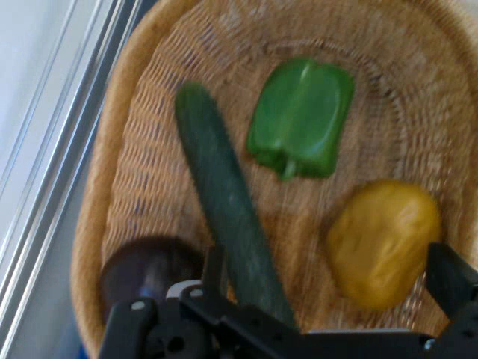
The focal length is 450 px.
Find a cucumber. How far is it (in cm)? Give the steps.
Location: (228, 202)
Edges: (205, 218), (252, 201)
Size in the image = √((252 - 205)² + (218 - 201)²) = 50 px
Real size ≈ 3.6 cm
Depth = focal length × real size / size in the image = 450 × 3.6 / 50 = 32.4 cm
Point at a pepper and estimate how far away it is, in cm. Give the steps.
Location: (300, 117)
Edges: (284, 179), (313, 60)
Size in the image = √((313 - 284)² + (179 - 60)²) = 122 px
Real size ≈ 8.5 cm
Depth = focal length × real size / size in the image = 450 × 8.5 / 122 = 31.4 cm
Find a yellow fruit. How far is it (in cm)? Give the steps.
Location: (383, 241)
Edges: (345, 297), (418, 185)
Size in the image = √((418 - 345)² + (297 - 185)²) = 134 px
Real size ≈ 9.0 cm
Depth = focal length × real size / size in the image = 450 × 9.0 / 134 = 30.2 cm
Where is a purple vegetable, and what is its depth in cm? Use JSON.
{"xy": [149, 270], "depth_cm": 30.8}
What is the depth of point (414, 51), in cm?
32.8
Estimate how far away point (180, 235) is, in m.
0.38
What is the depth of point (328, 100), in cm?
29.7
